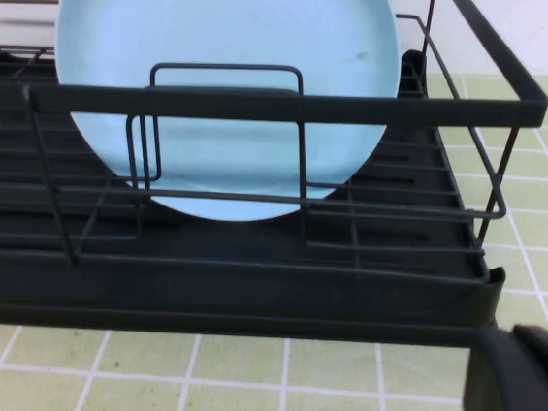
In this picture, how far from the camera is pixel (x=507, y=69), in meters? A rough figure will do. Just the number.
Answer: 0.27
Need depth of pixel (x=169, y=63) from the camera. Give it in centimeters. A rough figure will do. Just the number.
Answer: 32
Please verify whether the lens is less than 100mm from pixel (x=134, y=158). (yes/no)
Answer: no
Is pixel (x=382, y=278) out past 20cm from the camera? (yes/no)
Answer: yes
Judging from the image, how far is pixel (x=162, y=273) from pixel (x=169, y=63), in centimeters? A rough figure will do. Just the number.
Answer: 11
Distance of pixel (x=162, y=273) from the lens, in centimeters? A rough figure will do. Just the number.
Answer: 30
